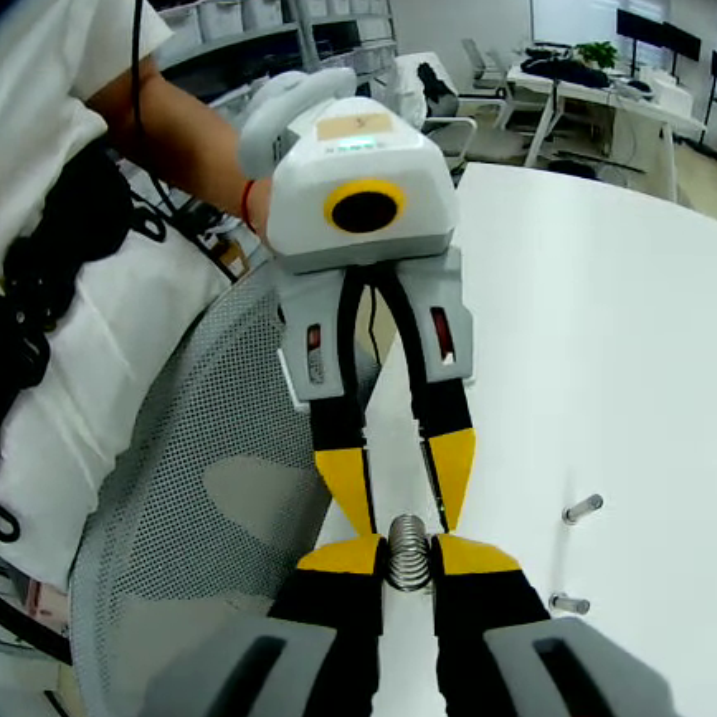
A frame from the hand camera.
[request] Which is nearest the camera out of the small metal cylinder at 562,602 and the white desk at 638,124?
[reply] the small metal cylinder
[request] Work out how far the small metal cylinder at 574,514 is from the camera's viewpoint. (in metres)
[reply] about 0.241 m
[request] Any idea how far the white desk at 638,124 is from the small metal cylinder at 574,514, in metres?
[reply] about 2.741 m
